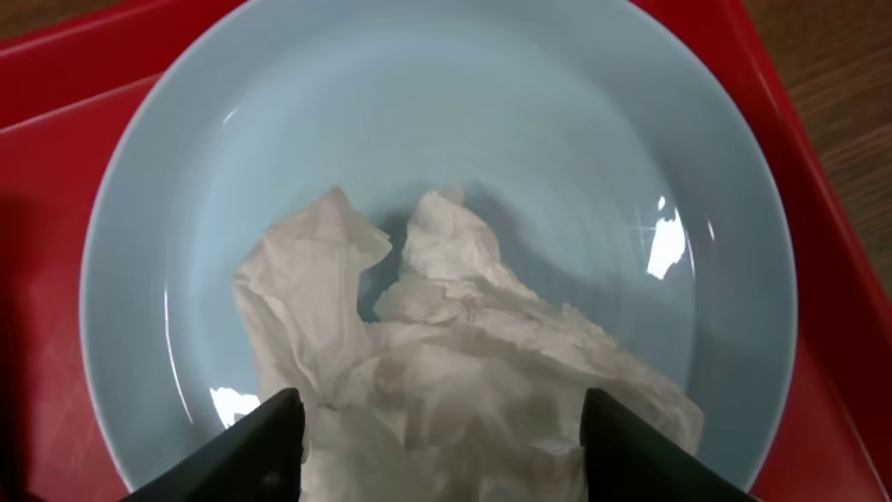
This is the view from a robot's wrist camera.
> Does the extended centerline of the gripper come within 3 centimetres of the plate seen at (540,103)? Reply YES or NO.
NO.
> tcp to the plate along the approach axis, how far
7.9 centimetres or so.
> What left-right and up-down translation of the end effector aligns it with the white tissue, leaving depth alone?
0.0 centimetres right and 0.5 centimetres up should do it.
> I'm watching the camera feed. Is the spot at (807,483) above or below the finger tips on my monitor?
The spot at (807,483) appears below the finger tips in the photo.
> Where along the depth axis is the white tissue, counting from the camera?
That's 9.4 centimetres.
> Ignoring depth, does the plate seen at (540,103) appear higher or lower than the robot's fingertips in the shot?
In the shot, the plate seen at (540,103) appears higher than the robot's fingertips.
